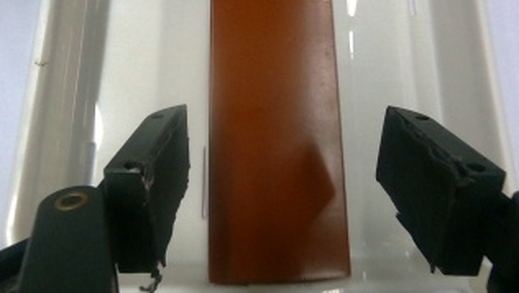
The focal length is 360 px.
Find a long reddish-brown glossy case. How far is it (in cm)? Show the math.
Pixel: (276, 201)
Endpoints: (211, 101), (337, 101)
Apparent size = 337 - 211 = 126 px
Physical size ≈ 4.6 cm
Depth = focal length * physical size / apparent size = 360 * 4.6 / 126 = 13.1 cm
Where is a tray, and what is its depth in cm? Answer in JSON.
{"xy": [120, 68], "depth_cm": 18.0}
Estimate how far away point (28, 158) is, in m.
0.133
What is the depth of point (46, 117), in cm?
14.4
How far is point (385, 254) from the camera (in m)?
0.175
